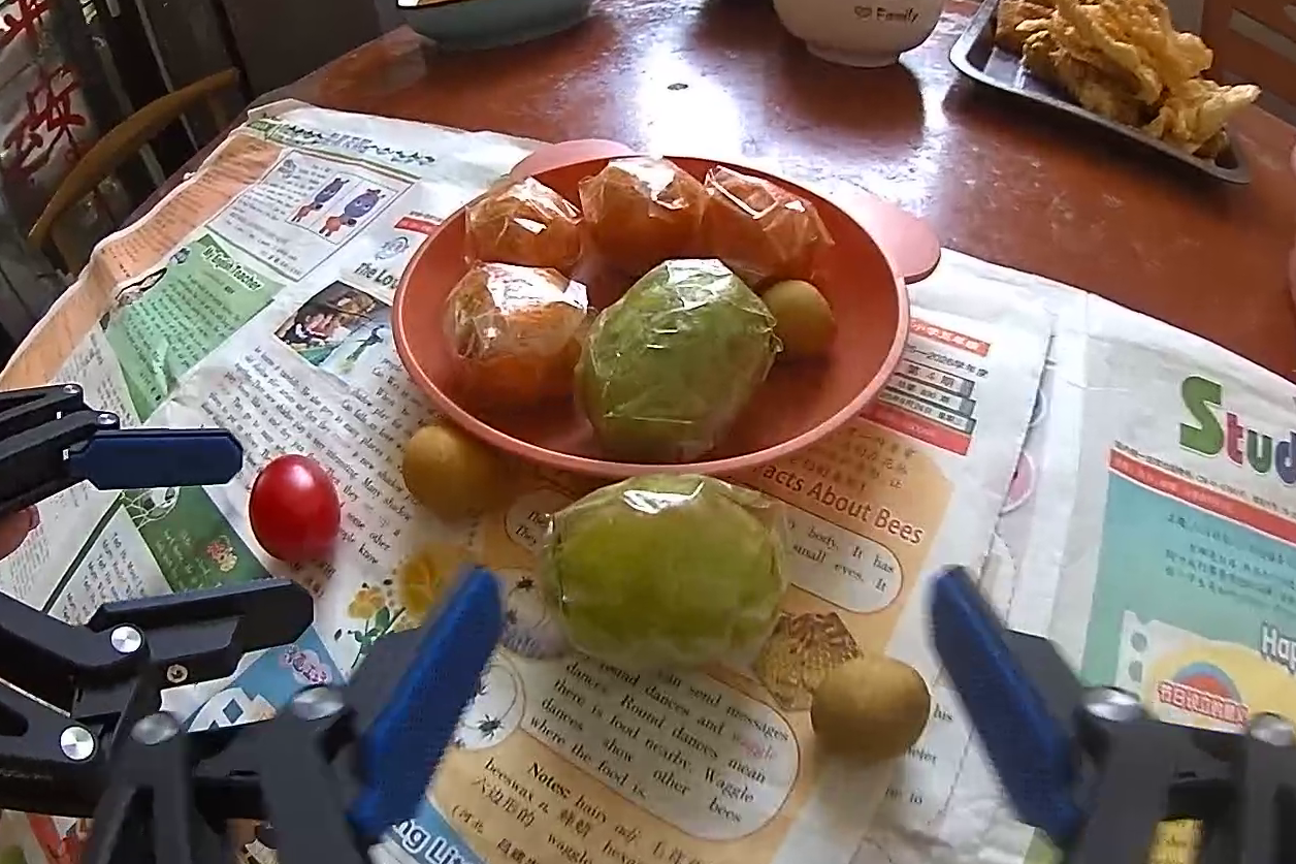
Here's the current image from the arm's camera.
Does the plastic-wrapped green fruit near (661, 569) fit in 10cm of space side to side?
1. Yes
2. No
-> 1. Yes
Work out how far the plastic-wrapped green fruit near (661, 569) is from the orange plate near (805, 402).
1. 7.4cm
2. 16.0cm
-> 1. 7.4cm
I want the one farther from the camera, the plastic-wrapped green fruit near (661, 569) or the orange plate.
1. the plastic-wrapped green fruit
2. the orange plate
-> 2. the orange plate
How far does the camera sit from the white bowl near (856, 10)?
1. 29.9cm
2. 17.7cm
-> 1. 29.9cm
